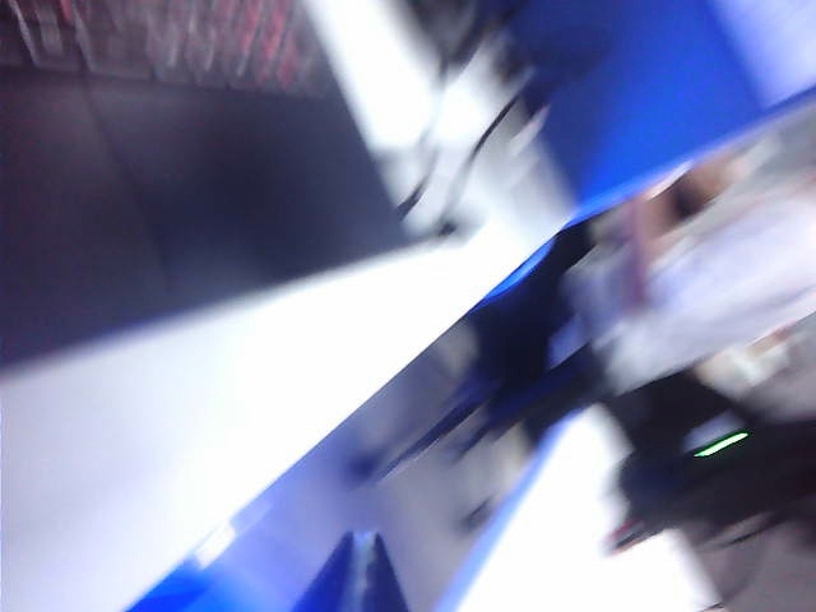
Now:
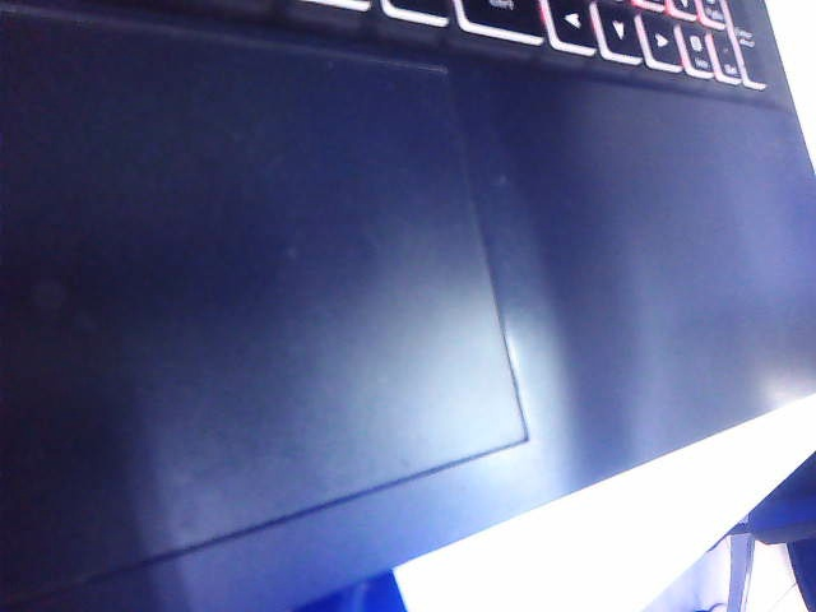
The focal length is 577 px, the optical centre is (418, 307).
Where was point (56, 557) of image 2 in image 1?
out of view
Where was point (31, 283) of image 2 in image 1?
out of view
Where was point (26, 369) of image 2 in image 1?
out of view
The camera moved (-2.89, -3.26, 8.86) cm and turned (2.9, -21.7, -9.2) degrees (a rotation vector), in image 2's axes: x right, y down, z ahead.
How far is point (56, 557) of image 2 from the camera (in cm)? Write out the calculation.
Same point in image 1: out of view, so can't triangulate
Depth by eye ≈ 6.2 cm
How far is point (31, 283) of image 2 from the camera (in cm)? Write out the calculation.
Same point in image 1: out of view, so can't triangulate
Depth by eye ≈ 6.6 cm
